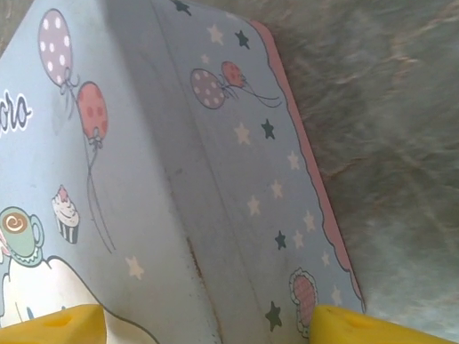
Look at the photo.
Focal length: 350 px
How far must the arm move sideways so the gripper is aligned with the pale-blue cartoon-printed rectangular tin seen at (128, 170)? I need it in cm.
1.7 centimetres to the left
